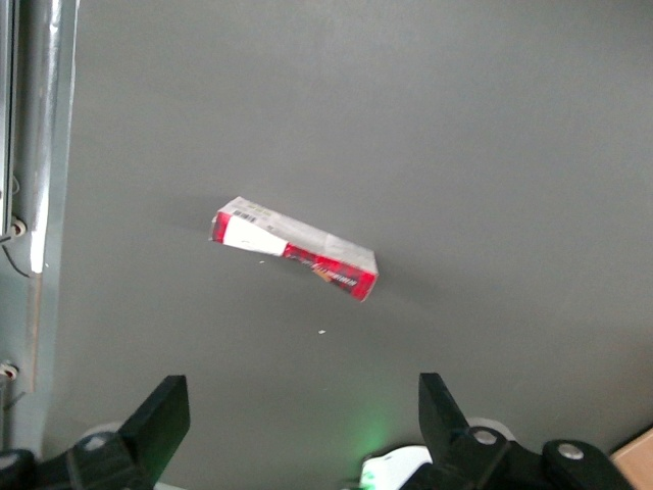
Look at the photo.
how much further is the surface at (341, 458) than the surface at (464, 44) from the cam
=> Depth difference is 0.233 m.
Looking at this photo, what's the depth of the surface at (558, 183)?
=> The camera is 0.546 m from the surface at (558, 183).
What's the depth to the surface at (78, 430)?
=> About 0.739 m.
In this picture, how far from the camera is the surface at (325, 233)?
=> Looks like 0.587 m.
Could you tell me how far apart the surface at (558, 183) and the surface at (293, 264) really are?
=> Around 0.395 m.
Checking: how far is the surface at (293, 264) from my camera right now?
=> Maybe 0.607 m.
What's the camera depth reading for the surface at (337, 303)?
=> I'd estimate 0.625 m.
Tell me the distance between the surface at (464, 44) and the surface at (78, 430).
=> Somewhere around 0.911 m.
